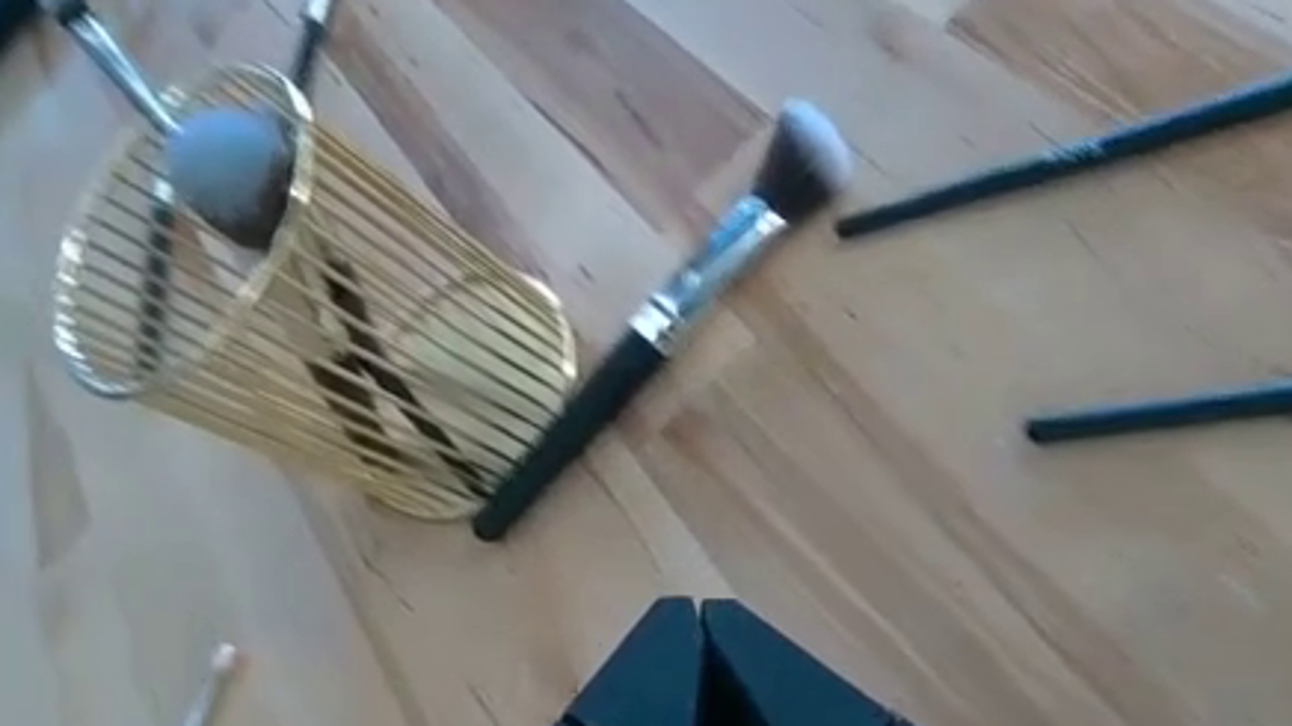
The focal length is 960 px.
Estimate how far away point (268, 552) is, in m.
0.309
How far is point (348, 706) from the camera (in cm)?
27.3
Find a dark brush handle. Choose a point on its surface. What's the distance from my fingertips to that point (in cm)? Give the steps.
Where the fingertips would meet: at (716, 635), depth ≈ 10.9 cm
Dark brush handle: at (632, 363), depth ≈ 25.0 cm
Forward = object depth − fingertip depth = 25.0 − 10.9 = 14.1 cm
Right of the fingertips ≈ -0.8 cm
Down from the fingertips ≈ -4.7 cm
Total distance = √(forward² + right² + down²) = √(14.1² + (-0.8)² + (-4.7)²) = 14.9 cm
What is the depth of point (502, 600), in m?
0.258
